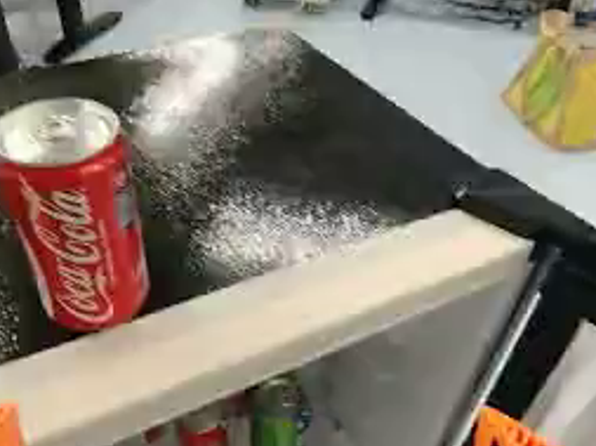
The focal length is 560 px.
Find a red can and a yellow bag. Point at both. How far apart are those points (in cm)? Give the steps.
Red can: pixel (67, 192), depth ≈ 24.0 cm
Yellow bag: pixel (564, 93), depth ≈ 193.0 cm
Offset in the image plane ≈ 134.6 cm
Depth offset = 193.0 - 24.0 = 169.0 cm
Distance = √(offset in the image plane² + depth offset²) = √(134.6² + 169.0²) = 216.1 cm
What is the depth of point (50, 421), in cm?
25.9
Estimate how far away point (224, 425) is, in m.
0.616
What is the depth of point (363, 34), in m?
2.681
